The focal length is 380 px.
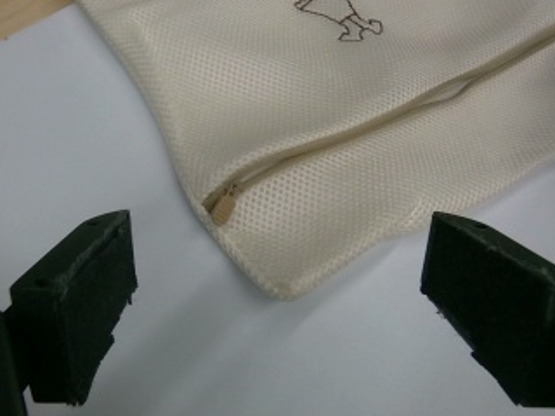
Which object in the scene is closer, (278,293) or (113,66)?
(278,293)

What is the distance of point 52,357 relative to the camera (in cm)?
6.3

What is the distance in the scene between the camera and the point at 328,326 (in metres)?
0.209

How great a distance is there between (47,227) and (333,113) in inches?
7.54

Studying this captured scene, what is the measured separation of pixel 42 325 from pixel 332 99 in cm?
23.6

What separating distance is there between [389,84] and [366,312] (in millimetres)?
159

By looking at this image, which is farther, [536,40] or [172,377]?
[536,40]

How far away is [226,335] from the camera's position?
19.8cm

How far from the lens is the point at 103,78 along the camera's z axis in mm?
259

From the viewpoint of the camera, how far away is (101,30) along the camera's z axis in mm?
269

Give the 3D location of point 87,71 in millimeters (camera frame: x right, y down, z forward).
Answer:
(-137, -99, 260)

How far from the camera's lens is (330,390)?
19.5 centimetres

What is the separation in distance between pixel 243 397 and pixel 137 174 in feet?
0.469

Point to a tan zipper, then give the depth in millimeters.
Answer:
(396, 113), 268 millimeters

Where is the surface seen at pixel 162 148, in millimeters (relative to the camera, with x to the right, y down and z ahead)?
(-76, -39, 242)

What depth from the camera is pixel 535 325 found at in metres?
0.071

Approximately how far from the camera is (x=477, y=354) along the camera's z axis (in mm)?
85

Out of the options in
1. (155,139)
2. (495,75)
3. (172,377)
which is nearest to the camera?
(172,377)
